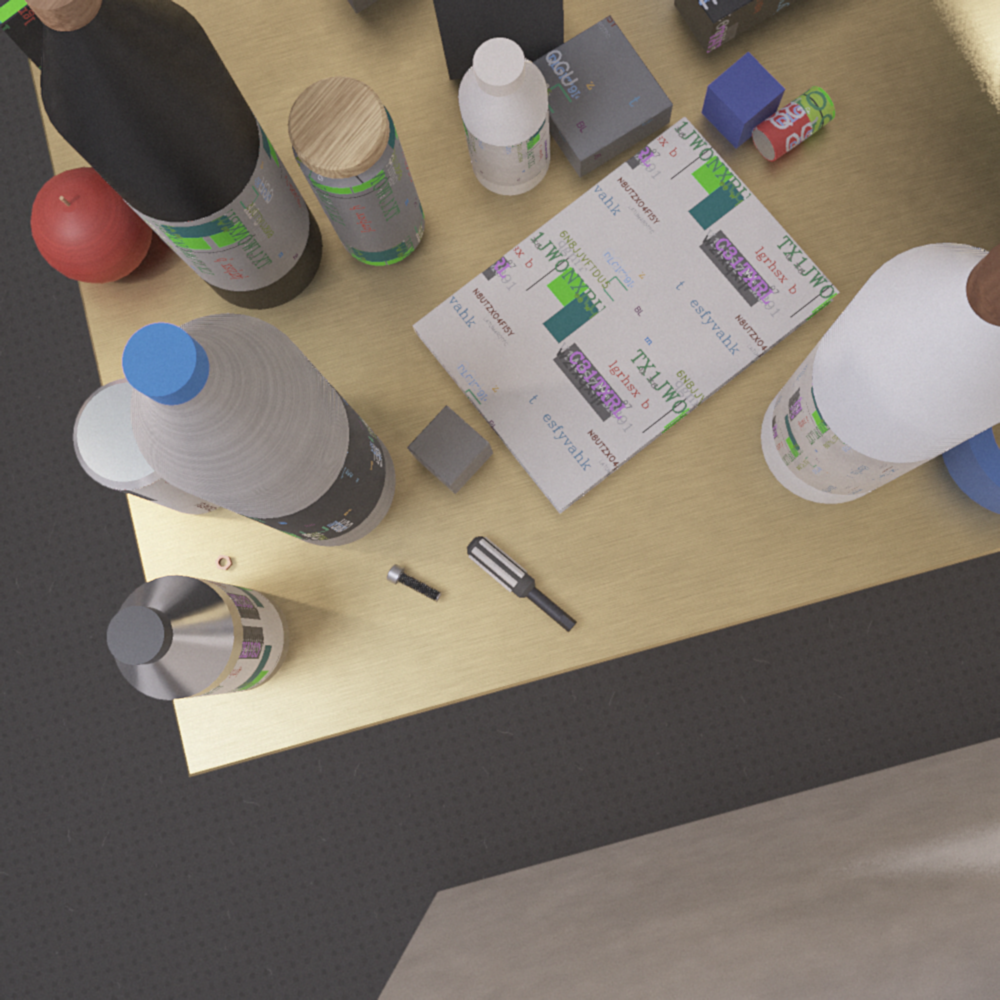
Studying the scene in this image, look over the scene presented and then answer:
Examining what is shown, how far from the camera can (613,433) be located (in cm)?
70.9

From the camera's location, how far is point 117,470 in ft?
2.031

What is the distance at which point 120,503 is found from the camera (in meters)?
1.649

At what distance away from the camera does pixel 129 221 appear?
714 mm

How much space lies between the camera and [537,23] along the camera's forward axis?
71.4 centimetres

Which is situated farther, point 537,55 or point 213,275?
point 537,55

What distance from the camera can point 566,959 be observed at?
3.339 feet

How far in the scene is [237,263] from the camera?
67.0cm

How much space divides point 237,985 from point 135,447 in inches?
46.42

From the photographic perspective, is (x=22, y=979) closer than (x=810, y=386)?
No

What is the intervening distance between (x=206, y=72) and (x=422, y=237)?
0.248 metres

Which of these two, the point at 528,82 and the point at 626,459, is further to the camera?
the point at 626,459

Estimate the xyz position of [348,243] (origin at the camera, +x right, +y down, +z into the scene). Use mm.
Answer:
(-101, -171, 721)

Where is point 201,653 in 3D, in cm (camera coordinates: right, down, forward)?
(-16.1, 8.3, 58.6)

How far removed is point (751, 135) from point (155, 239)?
0.424 meters

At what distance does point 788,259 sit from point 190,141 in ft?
1.281

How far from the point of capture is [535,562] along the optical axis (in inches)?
28.28
